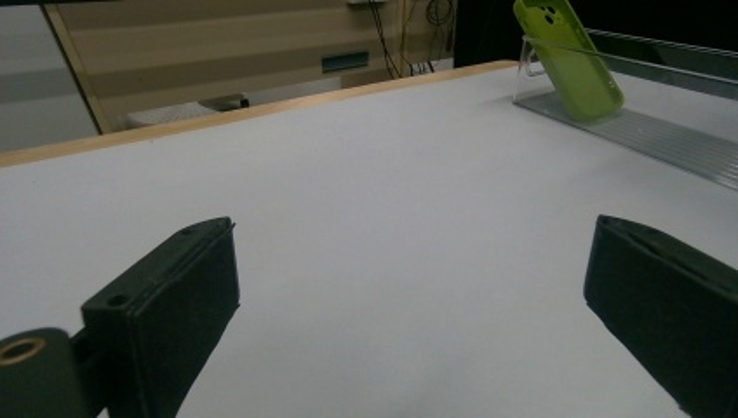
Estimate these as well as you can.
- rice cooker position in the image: not found
- case visible: YES
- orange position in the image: orange not found
